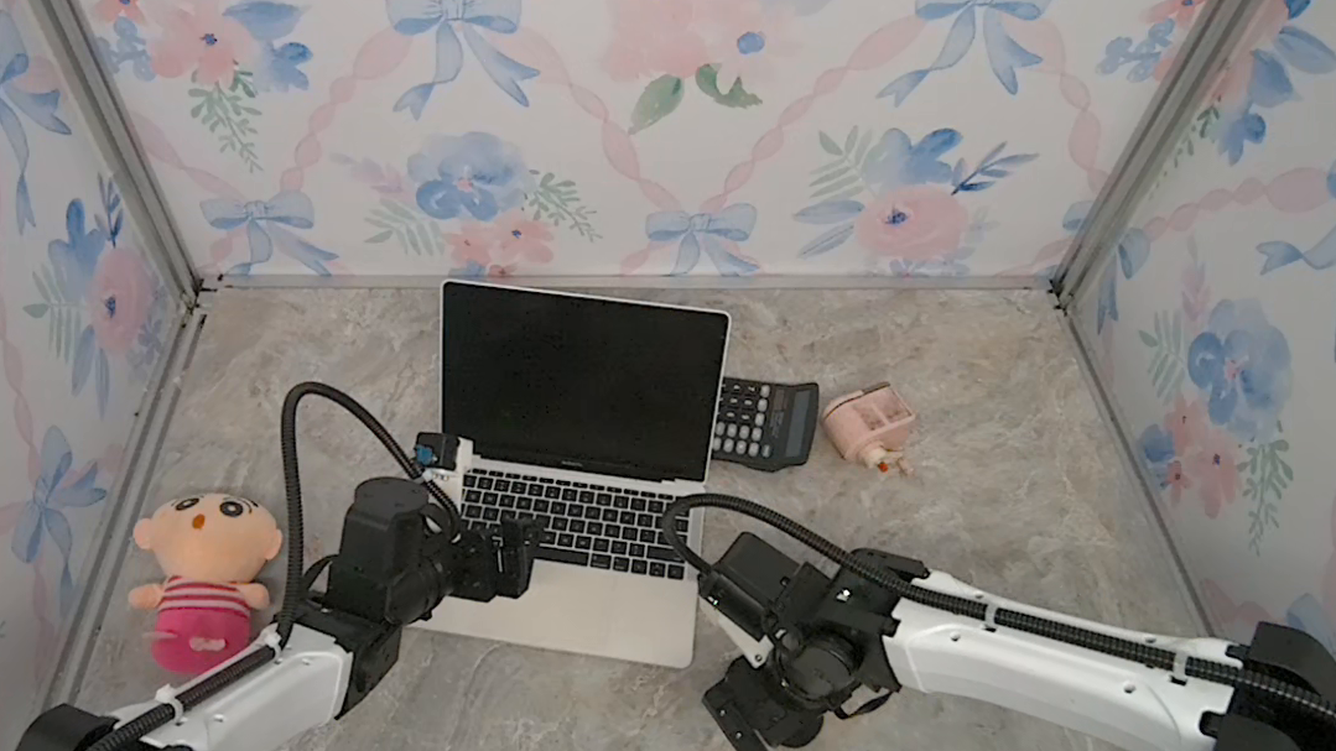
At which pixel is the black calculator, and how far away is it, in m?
(754, 421), 1.061 m
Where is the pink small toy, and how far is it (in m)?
(873, 422), 1.024 m
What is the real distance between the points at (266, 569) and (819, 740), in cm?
56.0
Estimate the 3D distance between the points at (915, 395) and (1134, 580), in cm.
30.0
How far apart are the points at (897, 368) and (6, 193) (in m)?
0.991
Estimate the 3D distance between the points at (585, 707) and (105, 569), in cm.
53.7
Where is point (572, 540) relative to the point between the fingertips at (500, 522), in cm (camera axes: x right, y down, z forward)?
6.9, 3.1, 8.2
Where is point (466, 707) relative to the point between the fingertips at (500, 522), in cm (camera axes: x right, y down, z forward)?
-3.2, 17.3, -1.6
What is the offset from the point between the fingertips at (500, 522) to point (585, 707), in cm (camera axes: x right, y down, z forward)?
8.1, 17.3, -1.7
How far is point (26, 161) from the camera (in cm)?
92.2
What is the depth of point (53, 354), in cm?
97.1
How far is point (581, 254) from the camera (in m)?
1.222
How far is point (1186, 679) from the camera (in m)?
0.467
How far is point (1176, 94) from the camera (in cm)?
101.0
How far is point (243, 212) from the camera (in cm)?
117.3
